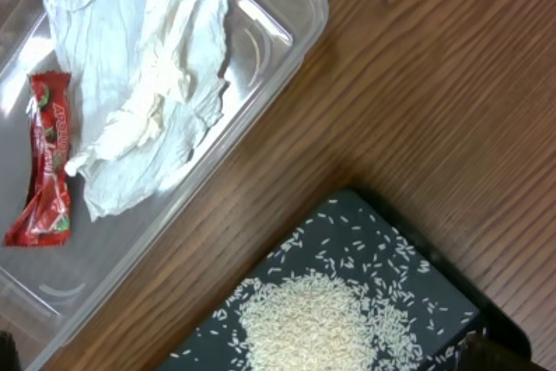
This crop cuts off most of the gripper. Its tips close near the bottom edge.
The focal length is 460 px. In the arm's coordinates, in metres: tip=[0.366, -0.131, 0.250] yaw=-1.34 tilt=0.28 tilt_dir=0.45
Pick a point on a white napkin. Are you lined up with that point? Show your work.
White napkin: pixel (137, 25)
Where the gripper would land: (258, 185)
Gap right in the image ≈ -0.088 m
Gap up in the image ≈ 0.116 m
Image right, in the arm's axes = (cos(yaw), sin(yaw)) = (cos(-1.34), sin(-1.34)) = (0.229, -0.973)
Image up, in the arm's axes = (-sin(yaw), cos(yaw)) = (0.973, 0.229)
Move = gap right × image right + gap up × image up = -0.088 × (0.229, -0.973) + 0.116 × (0.973, 0.229) = (0.093, 0.112) m
New position = tip + move = (0.366, -0.131) + (0.093, 0.112) = (0.459, -0.019) m
Distance to move = √(0.093² + 0.112²) = 0.146 m
Lined up (within 0.02 m)? 0.146 ≥ 0.02, so no
